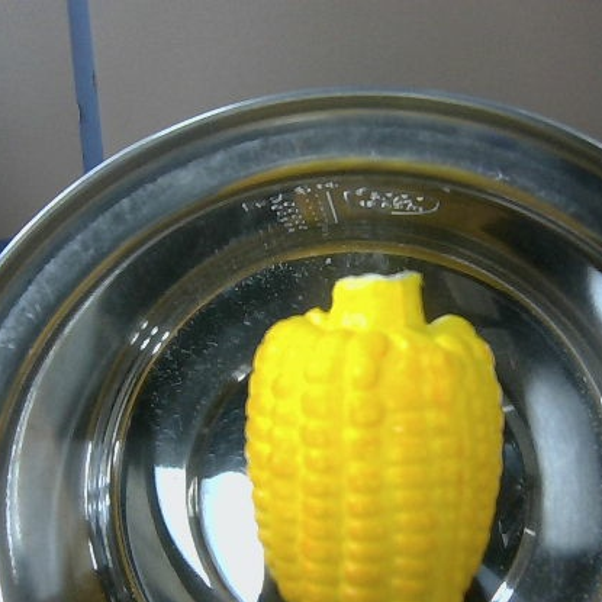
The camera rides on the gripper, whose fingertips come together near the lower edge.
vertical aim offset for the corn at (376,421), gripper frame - up by 4.7 cm
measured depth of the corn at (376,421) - 12.9 cm
